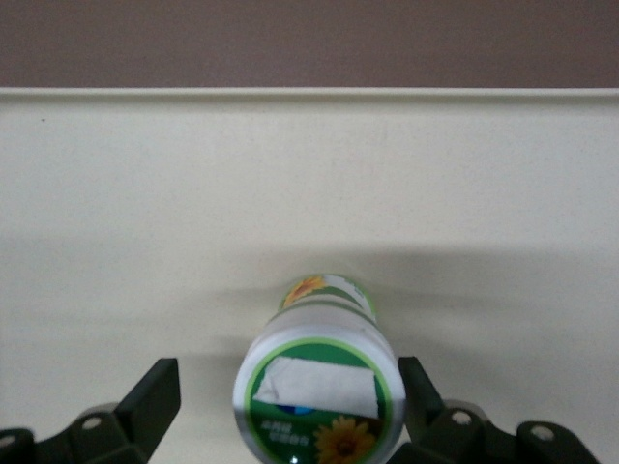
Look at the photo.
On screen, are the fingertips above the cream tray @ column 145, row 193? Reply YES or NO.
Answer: NO.
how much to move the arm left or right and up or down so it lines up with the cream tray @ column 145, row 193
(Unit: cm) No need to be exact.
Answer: Before approaching the cream tray @ column 145, row 193, the arm must first move 8 cm to the left and 7 cm up.
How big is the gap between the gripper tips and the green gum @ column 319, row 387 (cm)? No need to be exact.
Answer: The distance separating the green gum @ column 319, row 387 from the fingertips is 4 cm.
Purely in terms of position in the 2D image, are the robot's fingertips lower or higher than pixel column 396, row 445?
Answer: The robot's fingertips are higher in the 2D image.
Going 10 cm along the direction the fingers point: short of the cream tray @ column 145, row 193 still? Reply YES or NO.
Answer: NO
